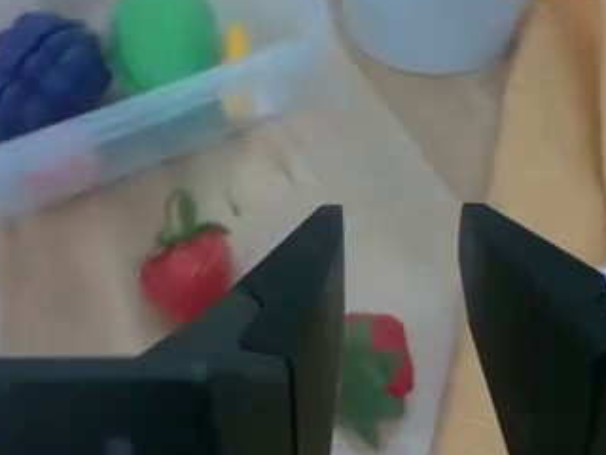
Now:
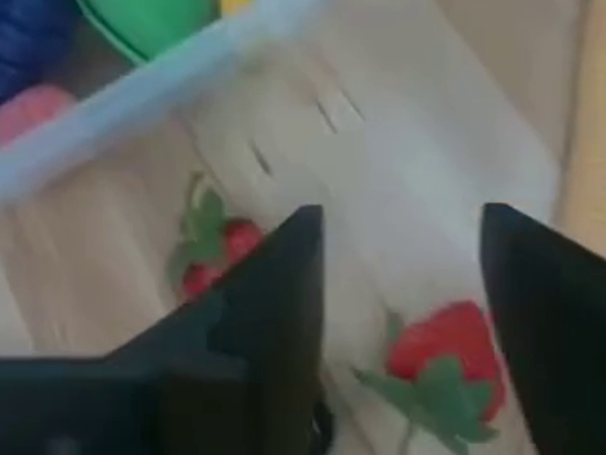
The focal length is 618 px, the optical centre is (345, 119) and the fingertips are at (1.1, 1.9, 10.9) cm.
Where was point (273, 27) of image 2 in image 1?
[258, 75]
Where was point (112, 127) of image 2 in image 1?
[115, 142]
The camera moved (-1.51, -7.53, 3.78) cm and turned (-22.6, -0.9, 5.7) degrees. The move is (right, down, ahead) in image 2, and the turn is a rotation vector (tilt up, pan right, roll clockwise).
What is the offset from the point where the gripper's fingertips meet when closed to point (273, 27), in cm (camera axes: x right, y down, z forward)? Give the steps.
Match in image 1: (258, 75)
Lens distortion: small
With the camera's turn undone = (258, 75) rotated by (22.6, 0.9, -5.7) degrees = (241, -181)
Parallax in y = -181 - 27 = -208 px
Pixels from centre = -181 - 119 = -300 px
Depth = (focal length · move down - pixels from centre · move ahead) / parallax = (618 · (-7.53) - (-300) · 3.78) / (-208) = (-4653.54 - (-1134)) / (-208) = -3519.54 / (-208) = 16.9 cm
Right of the camera = (x - centre x) · depth / focal length = (273 - 345) · 16.9 / 618 = -2.0 cm
Down from the camera = (y - centre y) · depth / focal length = (27 - 119) · 16.9 / 618 = -2.5 cm
Offset = (right, down, depth) - fingertips = (-2.0, -2.5, 16.9) - (1.1, 1.9, 10.9) = (-3.1, -4.4, 6.0) cm
Between the fingers? no
